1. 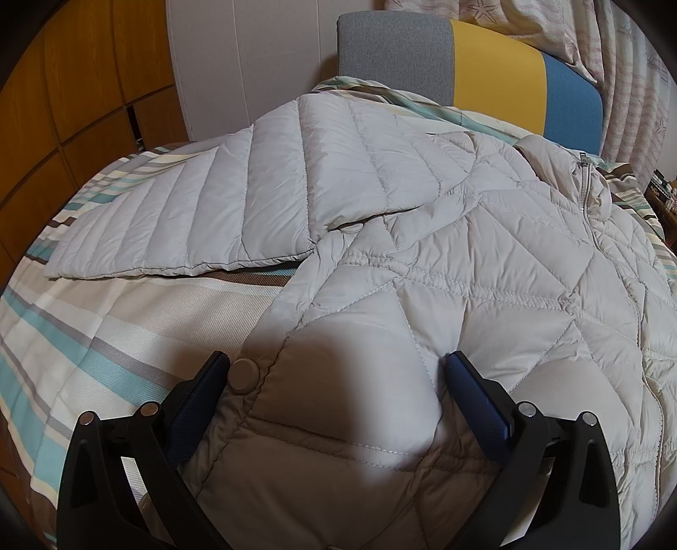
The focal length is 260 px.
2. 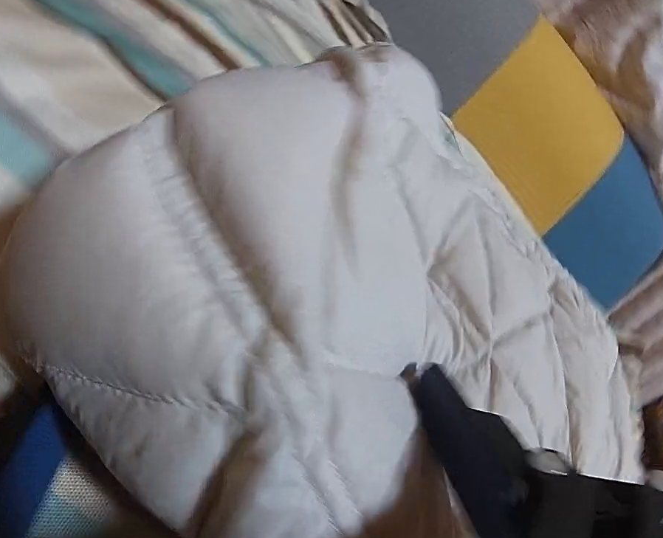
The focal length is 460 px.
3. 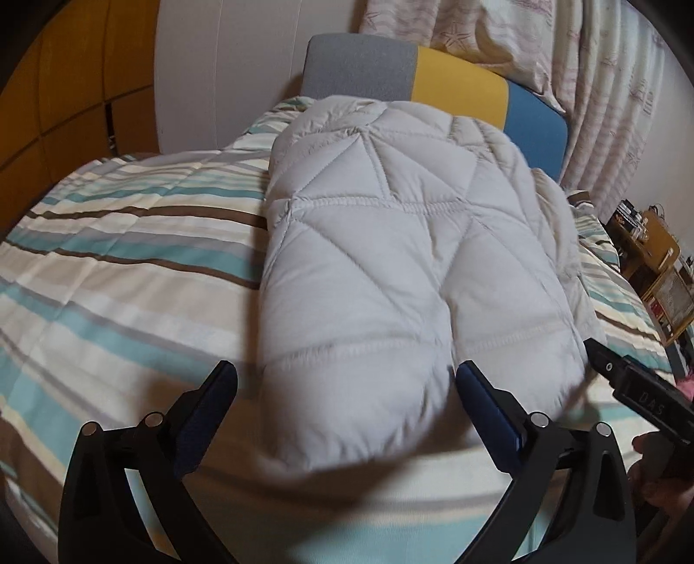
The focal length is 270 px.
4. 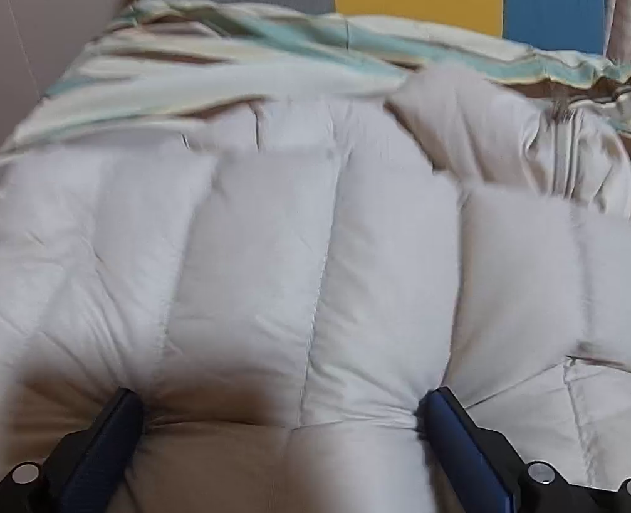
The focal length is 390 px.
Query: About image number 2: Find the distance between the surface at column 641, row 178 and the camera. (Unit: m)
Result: 1.017 metres
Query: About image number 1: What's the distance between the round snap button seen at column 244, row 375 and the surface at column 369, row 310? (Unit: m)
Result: 0.058 metres
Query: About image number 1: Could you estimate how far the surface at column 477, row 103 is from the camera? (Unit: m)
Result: 0.616 metres
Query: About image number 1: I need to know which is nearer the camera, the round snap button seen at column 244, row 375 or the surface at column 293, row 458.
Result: The surface at column 293, row 458
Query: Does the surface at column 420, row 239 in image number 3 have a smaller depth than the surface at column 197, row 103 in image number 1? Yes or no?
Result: Yes
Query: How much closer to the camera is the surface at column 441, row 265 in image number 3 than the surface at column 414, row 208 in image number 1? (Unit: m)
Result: 0.034 metres
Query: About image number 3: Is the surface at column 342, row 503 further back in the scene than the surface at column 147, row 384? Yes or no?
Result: No
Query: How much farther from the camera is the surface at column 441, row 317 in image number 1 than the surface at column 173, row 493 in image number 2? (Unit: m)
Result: 0.026 metres
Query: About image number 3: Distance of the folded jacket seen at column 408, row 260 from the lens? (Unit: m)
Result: 0.117 metres
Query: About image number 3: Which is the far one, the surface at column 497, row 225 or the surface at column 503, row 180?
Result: The surface at column 503, row 180
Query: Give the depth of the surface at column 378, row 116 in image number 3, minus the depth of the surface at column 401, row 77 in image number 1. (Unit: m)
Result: -0.426 metres
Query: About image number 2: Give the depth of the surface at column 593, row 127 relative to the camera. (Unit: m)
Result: 0.948 metres
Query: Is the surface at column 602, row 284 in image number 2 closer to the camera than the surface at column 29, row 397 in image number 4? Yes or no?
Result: No
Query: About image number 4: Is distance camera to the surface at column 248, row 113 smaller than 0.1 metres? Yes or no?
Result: No
